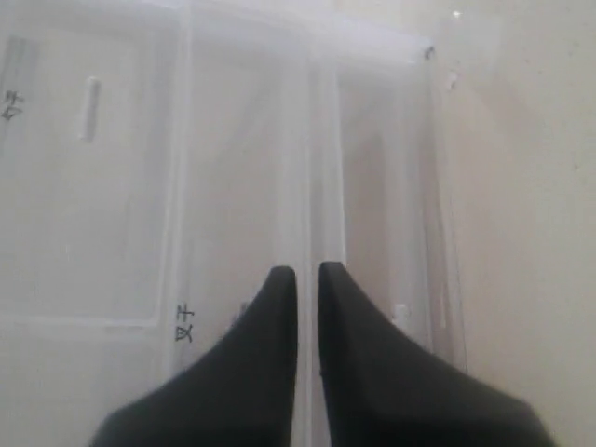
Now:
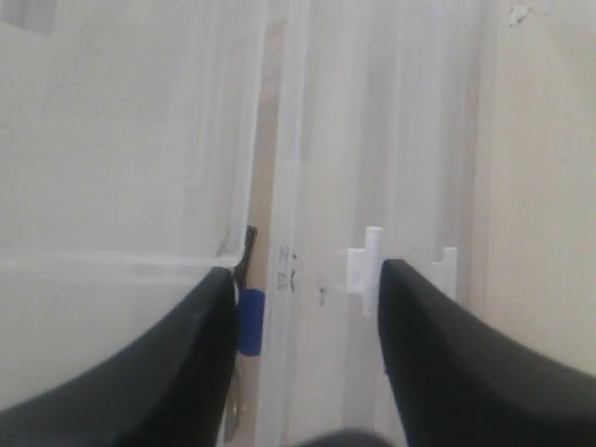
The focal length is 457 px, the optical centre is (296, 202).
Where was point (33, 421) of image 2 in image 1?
on the gripper
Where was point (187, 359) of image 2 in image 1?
on the gripper
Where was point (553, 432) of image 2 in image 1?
on the gripper
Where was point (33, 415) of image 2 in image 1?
on the gripper
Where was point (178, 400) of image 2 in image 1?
on the gripper
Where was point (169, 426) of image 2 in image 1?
on the gripper
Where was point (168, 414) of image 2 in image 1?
on the gripper
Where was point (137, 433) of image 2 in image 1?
on the gripper
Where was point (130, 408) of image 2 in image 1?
on the gripper
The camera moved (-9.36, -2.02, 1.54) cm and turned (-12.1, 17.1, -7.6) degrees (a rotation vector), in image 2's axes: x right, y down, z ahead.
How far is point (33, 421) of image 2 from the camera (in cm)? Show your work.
In image 1: it moves with the camera, so can't triangulate
Depth ≈ 5.4 cm
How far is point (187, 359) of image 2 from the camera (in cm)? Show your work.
In image 1: it moves with the camera, so can't triangulate
Depth ≈ 7.6 cm
